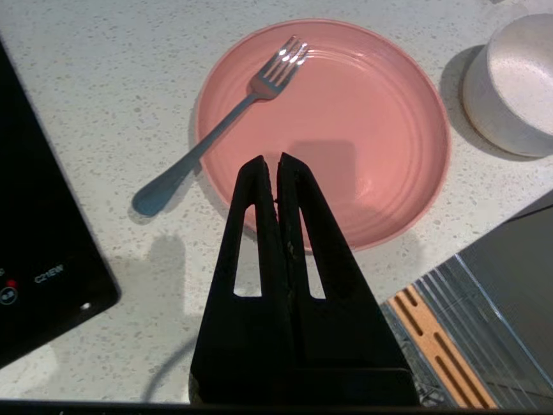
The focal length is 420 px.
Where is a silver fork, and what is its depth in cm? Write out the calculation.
Position in the image: (271, 80)
Edge pixels: (139, 212), (307, 44)
Size in pixels = sqrt((307 - 139)^2 + (212 - 44)^2) = 238 px
True size ≈ 20.2 cm
Depth = focal length * true size / size in pixels = 420 * 20.2 / 238 = 35.6 cm
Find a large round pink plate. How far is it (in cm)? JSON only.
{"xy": [356, 119], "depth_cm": 34.2}
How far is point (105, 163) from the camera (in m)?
0.339
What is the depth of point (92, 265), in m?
0.307
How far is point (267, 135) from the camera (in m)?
0.339
